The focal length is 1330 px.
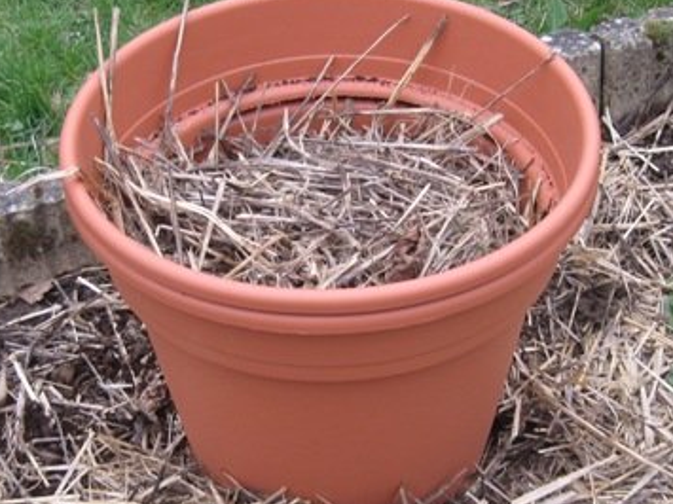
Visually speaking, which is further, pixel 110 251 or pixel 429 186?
pixel 429 186

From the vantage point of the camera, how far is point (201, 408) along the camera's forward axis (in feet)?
7.50

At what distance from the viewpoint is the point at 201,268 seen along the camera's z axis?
223 centimetres

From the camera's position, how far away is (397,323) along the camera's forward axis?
194cm

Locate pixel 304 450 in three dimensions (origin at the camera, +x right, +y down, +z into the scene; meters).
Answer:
(-0.06, 0.34, 2.28)

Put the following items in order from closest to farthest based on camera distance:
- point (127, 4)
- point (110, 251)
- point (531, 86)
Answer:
point (110, 251)
point (531, 86)
point (127, 4)

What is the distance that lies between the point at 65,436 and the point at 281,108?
77 centimetres

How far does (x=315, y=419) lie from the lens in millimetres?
2193

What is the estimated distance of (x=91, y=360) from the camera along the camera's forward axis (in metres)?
2.73

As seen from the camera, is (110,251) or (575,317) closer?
(110,251)

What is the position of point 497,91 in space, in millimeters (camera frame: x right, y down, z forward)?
(301, -299, 2498)

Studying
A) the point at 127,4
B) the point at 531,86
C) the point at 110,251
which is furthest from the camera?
the point at 127,4

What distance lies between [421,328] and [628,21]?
65.0 inches

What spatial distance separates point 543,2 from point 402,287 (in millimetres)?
1855

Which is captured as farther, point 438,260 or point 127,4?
point 127,4

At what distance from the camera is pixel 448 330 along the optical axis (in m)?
2.04

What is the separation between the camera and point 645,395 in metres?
2.71

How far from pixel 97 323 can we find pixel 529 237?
114 cm

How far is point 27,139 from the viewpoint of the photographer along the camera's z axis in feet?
10.5

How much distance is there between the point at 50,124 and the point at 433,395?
144 cm

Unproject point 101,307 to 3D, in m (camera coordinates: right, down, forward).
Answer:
(-0.50, 0.12, 2.84)

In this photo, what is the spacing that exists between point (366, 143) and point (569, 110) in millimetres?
406

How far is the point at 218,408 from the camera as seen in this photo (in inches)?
88.5
